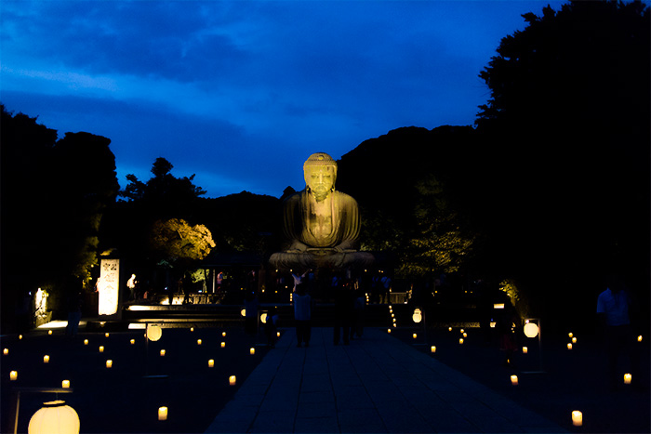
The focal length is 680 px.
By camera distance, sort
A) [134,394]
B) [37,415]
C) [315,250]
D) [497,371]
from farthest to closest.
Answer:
[315,250], [497,371], [134,394], [37,415]

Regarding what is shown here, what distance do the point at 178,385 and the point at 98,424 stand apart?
2.97 metres

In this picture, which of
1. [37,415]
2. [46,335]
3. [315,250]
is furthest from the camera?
[315,250]

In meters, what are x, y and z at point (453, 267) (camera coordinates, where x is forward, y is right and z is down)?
(29.05, 5.48, 2.15)

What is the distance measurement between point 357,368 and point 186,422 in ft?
16.8

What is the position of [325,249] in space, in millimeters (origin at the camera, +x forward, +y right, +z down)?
(32688, 22, 1570)

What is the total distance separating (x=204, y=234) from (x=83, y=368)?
26708 mm

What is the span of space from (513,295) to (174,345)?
10.3m

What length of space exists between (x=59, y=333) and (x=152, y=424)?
16.8m

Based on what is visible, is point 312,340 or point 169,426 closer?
point 169,426

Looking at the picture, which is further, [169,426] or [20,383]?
[20,383]

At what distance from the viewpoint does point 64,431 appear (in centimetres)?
512

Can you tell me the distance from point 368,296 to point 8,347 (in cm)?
1683

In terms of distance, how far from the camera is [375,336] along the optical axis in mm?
19906

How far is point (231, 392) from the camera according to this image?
9930 millimetres

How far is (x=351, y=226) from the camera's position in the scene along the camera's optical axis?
33.6 metres

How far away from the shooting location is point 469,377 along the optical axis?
11180 mm

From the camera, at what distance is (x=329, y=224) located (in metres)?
33.2

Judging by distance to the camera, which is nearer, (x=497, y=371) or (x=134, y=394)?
(x=134, y=394)

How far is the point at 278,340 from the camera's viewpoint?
19031 millimetres

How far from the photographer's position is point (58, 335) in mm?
21719

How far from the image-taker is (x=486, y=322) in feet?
57.5

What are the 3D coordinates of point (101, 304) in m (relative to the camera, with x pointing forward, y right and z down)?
(24.64, -8.13, 3.18)
